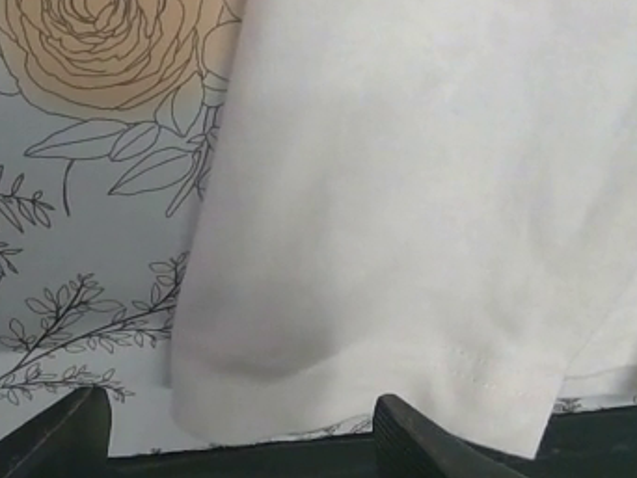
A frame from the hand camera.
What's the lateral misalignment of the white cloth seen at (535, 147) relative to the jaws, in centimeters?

6.3 cm to the right, approximately.

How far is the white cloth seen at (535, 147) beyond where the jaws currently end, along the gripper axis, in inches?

1.8 in forward.

